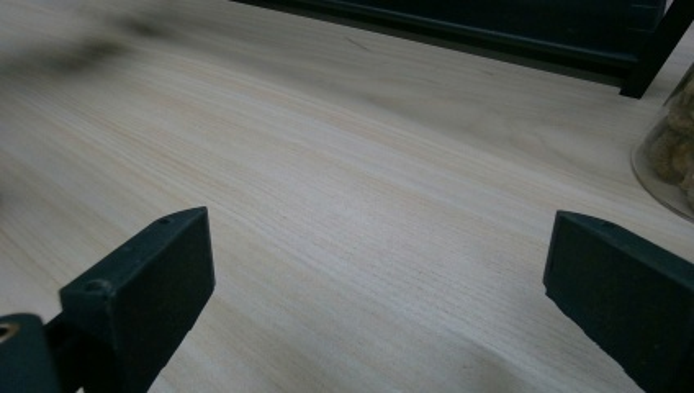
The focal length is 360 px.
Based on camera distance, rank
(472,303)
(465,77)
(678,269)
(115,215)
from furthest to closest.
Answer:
1. (465,77)
2. (115,215)
3. (472,303)
4. (678,269)

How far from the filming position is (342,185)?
161mm

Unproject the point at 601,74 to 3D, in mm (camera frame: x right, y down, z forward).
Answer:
(149, -71, 206)

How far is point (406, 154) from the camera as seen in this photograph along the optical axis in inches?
6.79

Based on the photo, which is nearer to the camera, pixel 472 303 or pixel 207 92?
pixel 472 303

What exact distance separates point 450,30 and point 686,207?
0.529ft

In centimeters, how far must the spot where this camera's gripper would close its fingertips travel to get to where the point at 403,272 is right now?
3.1

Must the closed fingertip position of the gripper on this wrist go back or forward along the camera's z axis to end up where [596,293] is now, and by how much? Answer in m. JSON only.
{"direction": "back", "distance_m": 0.038}

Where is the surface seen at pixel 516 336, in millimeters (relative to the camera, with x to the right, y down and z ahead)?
(55, 45, 113)

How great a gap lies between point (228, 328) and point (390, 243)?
2.60 inches

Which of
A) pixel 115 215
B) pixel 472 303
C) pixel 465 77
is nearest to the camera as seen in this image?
pixel 472 303

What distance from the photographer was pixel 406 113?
0.634 feet

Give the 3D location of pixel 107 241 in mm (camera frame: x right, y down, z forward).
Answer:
(-100, 19, 148)

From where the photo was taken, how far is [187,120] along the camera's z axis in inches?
7.93

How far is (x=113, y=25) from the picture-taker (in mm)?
302

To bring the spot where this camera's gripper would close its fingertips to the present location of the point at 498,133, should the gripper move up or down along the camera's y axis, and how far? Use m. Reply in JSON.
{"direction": "up", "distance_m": 0.038}

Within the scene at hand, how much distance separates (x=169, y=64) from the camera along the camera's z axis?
0.248 metres

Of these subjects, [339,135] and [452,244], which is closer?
[452,244]

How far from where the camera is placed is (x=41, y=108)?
8.66 inches

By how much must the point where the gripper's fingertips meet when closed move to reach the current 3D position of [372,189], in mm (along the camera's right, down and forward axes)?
(3, -10, 46)

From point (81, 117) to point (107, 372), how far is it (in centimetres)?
21.1

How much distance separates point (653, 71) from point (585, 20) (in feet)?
0.227

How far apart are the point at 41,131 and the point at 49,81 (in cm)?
6.6

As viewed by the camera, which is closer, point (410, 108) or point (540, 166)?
point (540, 166)

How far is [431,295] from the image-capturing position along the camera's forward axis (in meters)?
0.124

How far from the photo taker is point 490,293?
0.405 ft

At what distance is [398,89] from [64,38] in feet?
0.926
